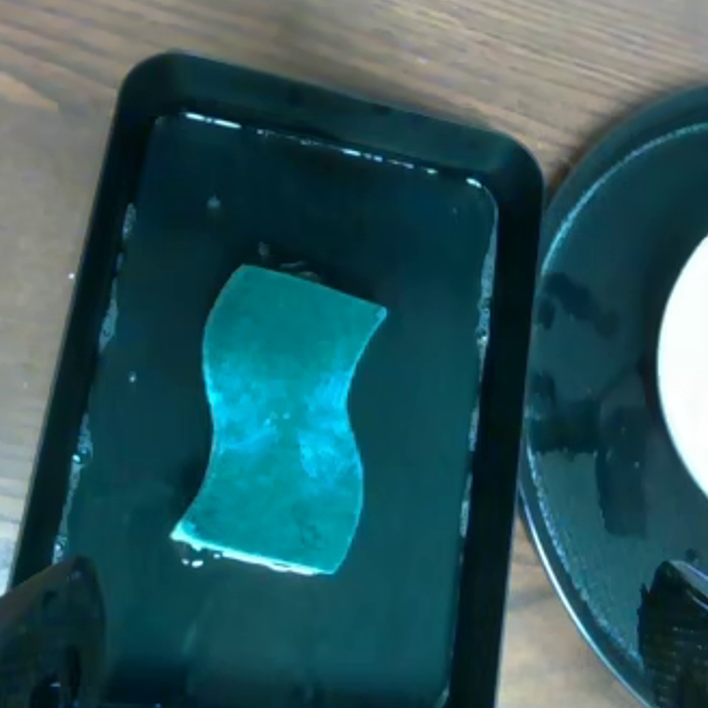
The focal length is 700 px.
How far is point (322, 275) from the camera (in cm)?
32.3
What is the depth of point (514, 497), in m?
0.302
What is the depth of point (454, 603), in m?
0.315
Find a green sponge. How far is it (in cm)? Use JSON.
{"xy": [270, 514], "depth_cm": 27.7}
